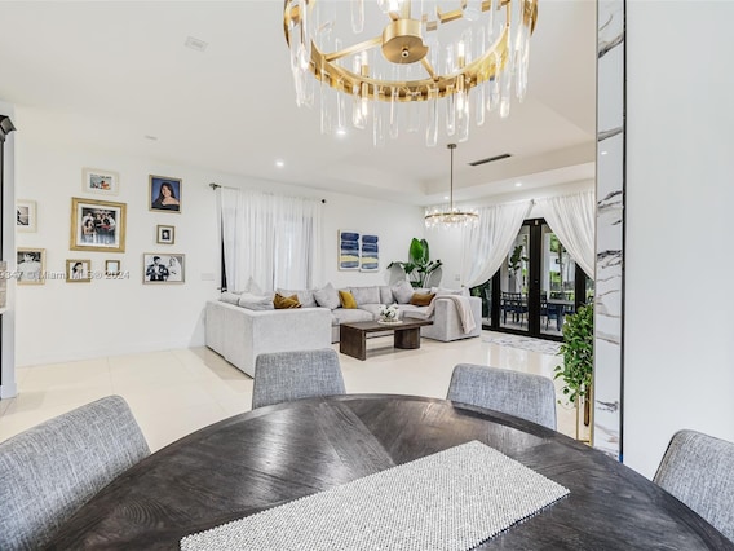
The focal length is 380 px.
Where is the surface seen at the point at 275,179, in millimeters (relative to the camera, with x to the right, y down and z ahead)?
(-1481, -1575, 6310)

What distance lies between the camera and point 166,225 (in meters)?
5.53

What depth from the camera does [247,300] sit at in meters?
4.86

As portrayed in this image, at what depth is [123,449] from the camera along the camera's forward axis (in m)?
1.13

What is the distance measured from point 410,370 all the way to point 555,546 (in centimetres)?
387

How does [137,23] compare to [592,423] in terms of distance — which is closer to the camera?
[592,423]

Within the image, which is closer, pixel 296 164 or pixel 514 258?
pixel 296 164

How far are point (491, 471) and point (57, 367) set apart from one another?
17.7 ft

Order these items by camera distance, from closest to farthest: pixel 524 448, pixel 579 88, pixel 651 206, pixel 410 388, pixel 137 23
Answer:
pixel 524 448
pixel 651 206
pixel 137 23
pixel 579 88
pixel 410 388

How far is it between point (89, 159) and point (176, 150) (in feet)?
3.73

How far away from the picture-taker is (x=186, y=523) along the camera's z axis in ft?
2.49

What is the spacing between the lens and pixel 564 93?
10.2 ft

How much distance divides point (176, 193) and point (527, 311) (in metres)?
6.12

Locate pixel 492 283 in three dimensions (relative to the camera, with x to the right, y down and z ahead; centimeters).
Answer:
(250, 17, 750)

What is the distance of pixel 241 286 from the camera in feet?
19.8

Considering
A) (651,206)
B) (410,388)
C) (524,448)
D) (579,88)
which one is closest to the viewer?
(524,448)

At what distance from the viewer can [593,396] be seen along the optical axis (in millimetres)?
1996

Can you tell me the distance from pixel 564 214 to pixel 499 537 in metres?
6.45

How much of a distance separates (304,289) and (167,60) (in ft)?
14.1

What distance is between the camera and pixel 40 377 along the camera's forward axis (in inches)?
167

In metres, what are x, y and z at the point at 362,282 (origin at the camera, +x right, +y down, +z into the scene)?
(-0.08, 0.14, 7.65)

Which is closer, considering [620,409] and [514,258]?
[620,409]

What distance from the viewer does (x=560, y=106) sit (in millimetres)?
3339
